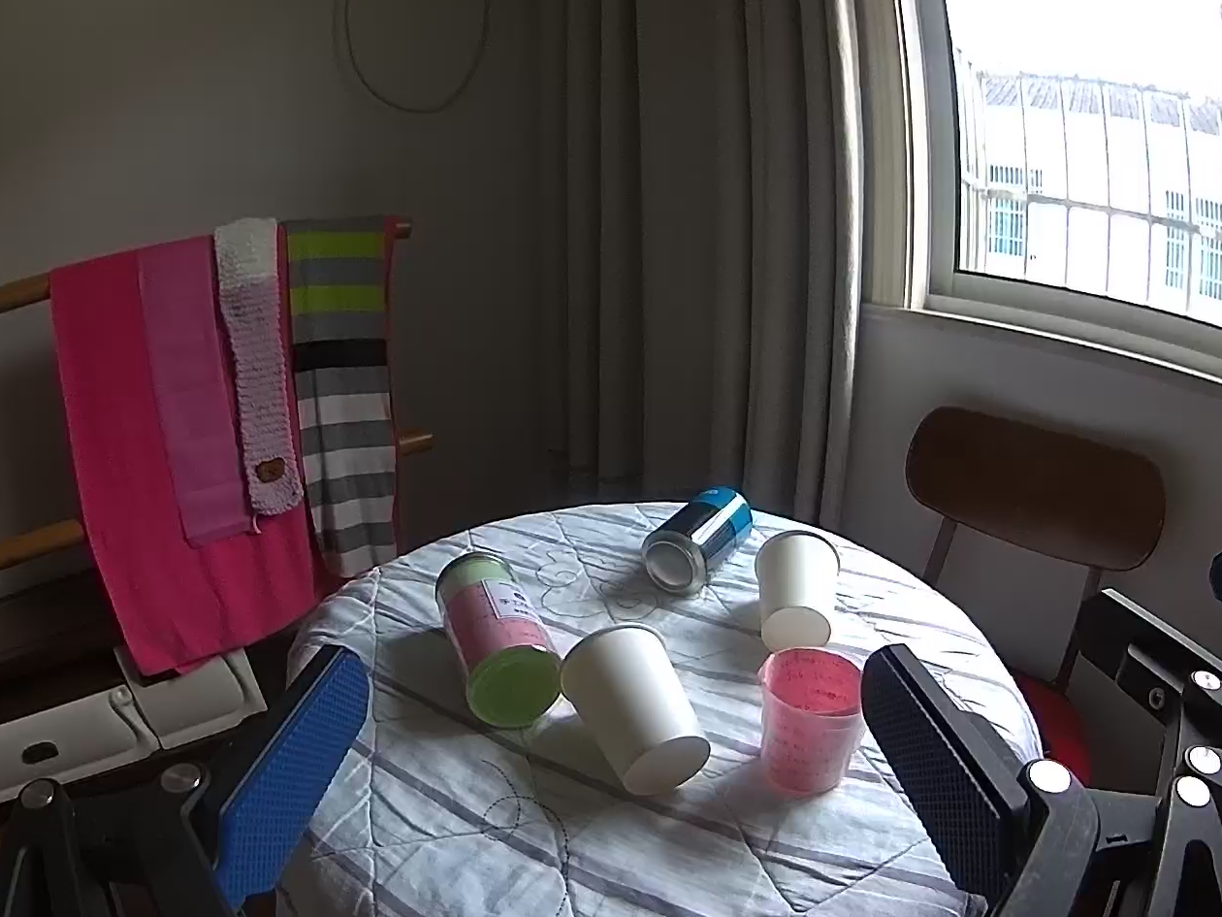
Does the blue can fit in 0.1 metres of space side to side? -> Yes.
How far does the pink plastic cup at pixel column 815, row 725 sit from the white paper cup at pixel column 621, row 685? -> Around 0.110 metres.
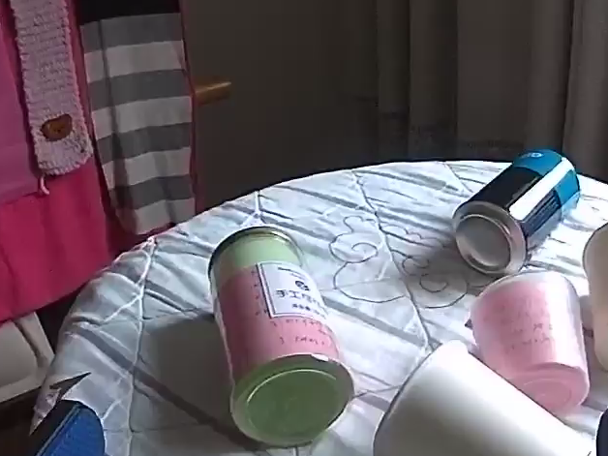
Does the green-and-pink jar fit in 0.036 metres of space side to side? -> No.
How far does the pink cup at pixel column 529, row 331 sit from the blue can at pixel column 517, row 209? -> Around 0.129 metres.
